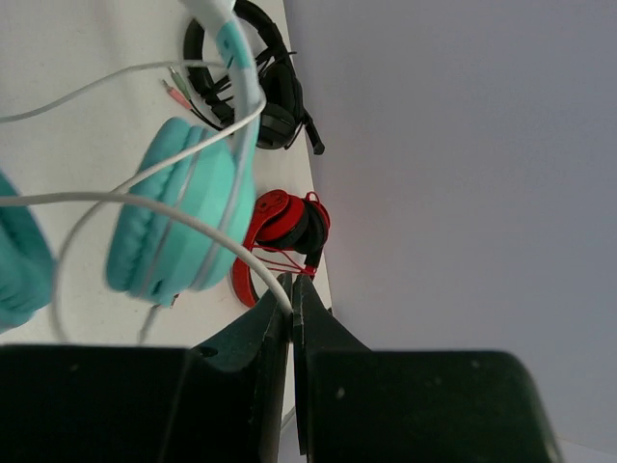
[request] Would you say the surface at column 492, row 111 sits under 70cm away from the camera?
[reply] yes
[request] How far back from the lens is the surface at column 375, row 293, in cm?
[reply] roughly 72.4cm
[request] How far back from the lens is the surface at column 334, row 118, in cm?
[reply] roughly 64.5cm
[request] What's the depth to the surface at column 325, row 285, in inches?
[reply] roughly 29.9in
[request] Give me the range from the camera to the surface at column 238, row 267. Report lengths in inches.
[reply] roughly 20.5in
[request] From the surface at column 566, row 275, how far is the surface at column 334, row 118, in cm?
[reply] roughly 42.8cm
